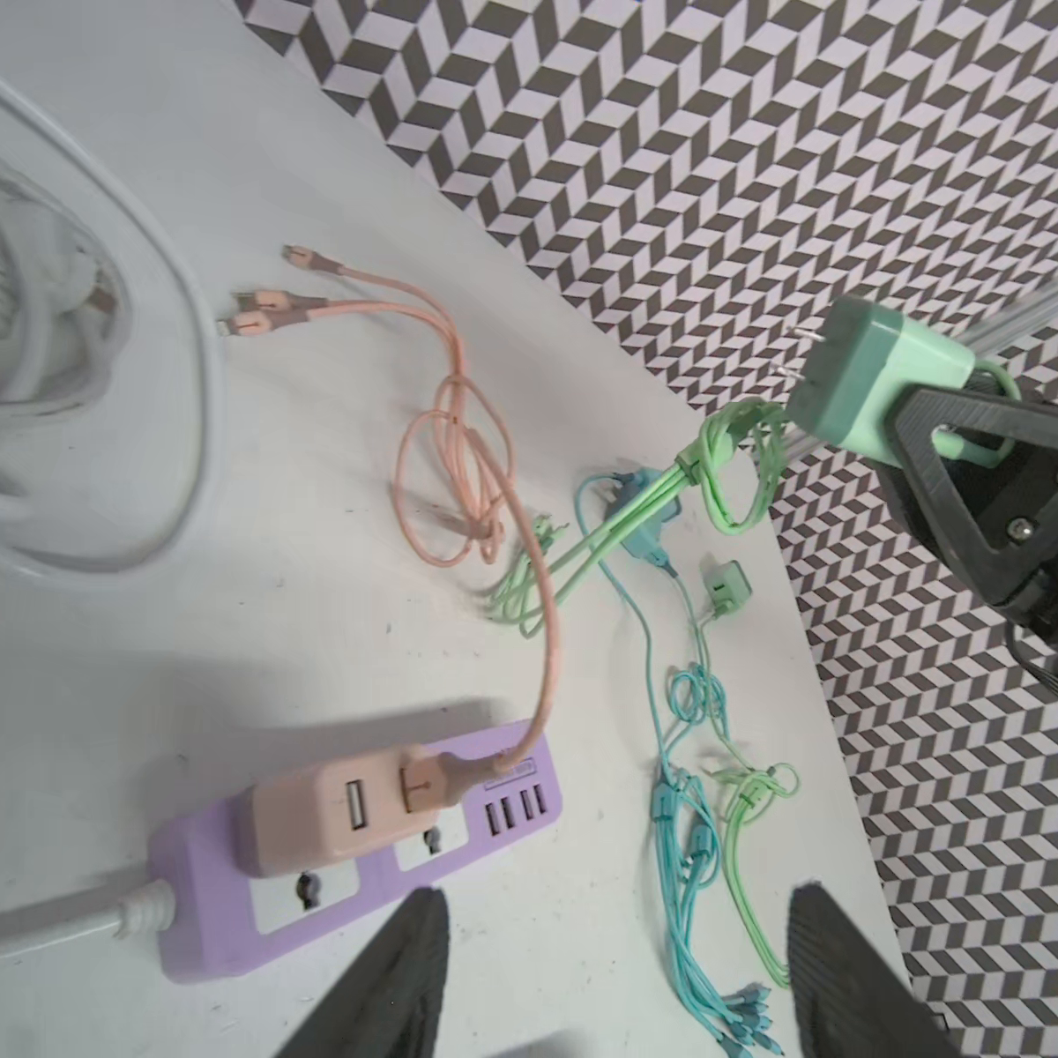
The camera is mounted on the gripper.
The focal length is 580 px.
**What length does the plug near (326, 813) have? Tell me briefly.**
5.3 cm or so.

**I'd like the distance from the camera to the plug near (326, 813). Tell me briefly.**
Somewhere near 16.3 cm.

